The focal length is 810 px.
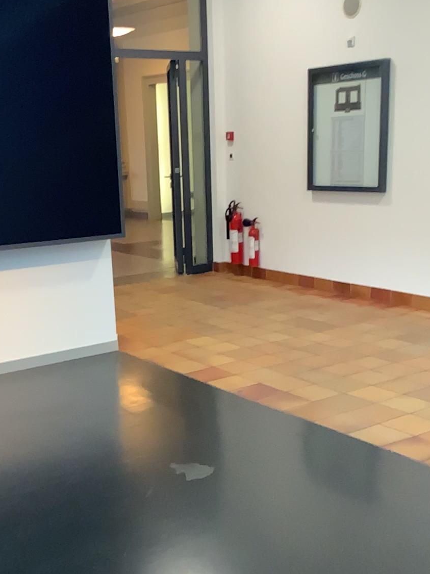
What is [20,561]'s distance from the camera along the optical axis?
9.65 ft

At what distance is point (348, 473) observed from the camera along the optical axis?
3.68 metres

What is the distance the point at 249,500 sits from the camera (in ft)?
11.2

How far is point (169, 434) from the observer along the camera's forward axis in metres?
4.19

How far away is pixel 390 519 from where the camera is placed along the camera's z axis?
322 centimetres

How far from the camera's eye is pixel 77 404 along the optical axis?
4636 mm

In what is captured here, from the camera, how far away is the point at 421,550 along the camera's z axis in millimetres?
2971

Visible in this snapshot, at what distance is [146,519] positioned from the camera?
327cm
